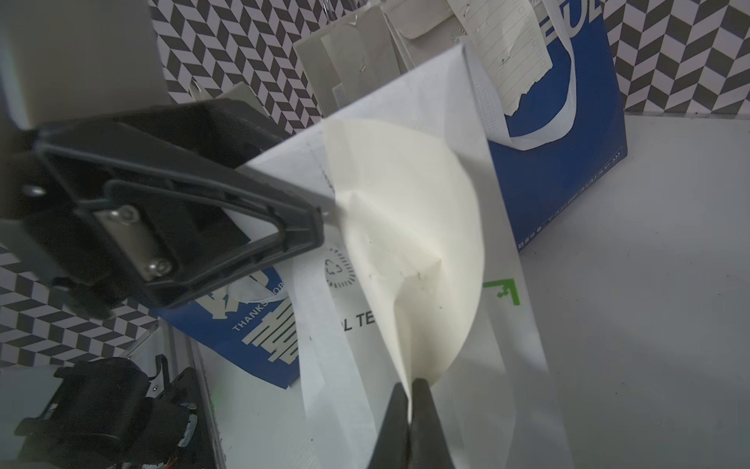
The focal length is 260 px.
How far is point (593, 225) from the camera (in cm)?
31.3
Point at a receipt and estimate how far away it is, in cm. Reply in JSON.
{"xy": [406, 244], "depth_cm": 8.9}
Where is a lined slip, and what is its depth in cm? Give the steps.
Pixel: (511, 60)
Edge pixels: (479, 57), (539, 26)
Span in pixels = √((539 - 479)² + (57 - 26)²) = 68 px
Actual span ≈ 6.1 cm
Distance = focal length × actual span / span in pixels = 260 × 6.1 / 68 = 23.3 cm
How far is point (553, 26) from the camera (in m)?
0.246
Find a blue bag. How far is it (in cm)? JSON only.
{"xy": [567, 169], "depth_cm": 29.3}
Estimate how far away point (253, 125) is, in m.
0.121
